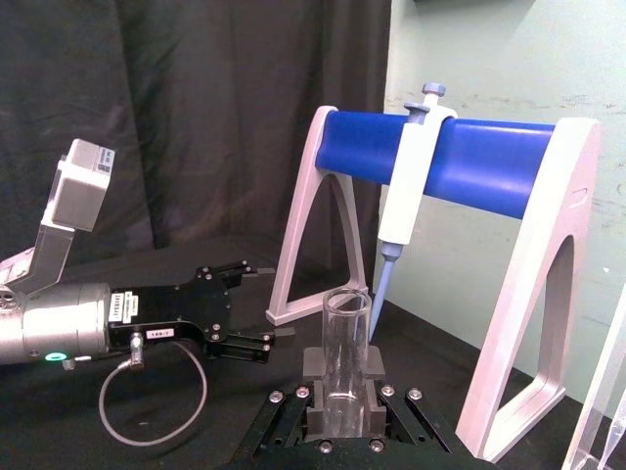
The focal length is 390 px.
(1) is the surface at 253,79 closer than 1800 mm to the camera
a: Yes
b: No
Solution: a
(2) Find the depth of the surface at 518,431.
a: 342 mm
b: 596 mm
c: 1038 mm
d: 1809 mm
Solution: a
(3) I'd like to know the distance between the surface at 253,79 and the surface at 223,119.
a: 96 mm
b: 145 mm
Solution: a
(4) which is nearer, the surface at 353,238 or the surface at 223,119
a: the surface at 353,238
b: the surface at 223,119
Solution: a
(5) Which is closest to the camera between the surface at 529,224 and the surface at 185,430?
a: the surface at 529,224
b: the surface at 185,430
Solution: a
(6) Say the depth of the surface at 375,207.
a: 898 mm
b: 566 mm
Solution: a
